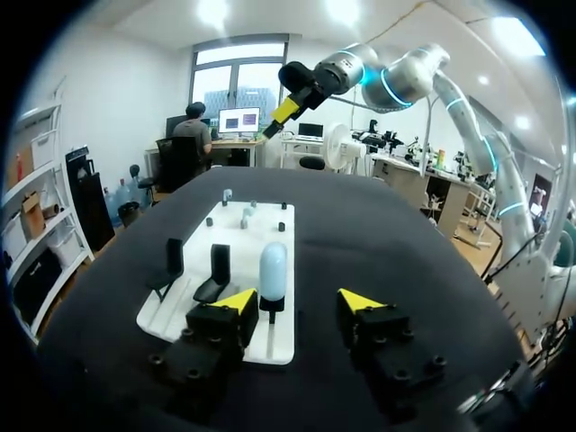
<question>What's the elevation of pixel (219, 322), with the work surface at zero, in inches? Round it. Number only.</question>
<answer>4</answer>
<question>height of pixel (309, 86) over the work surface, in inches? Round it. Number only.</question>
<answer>9</answer>
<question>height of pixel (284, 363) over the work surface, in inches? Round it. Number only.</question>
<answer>0</answer>
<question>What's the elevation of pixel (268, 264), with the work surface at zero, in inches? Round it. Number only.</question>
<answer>2</answer>
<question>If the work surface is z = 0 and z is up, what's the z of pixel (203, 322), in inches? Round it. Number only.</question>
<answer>3</answer>
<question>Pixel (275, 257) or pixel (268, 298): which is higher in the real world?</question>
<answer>pixel (275, 257)</answer>
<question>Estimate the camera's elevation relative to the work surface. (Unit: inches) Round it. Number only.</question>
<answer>6</answer>
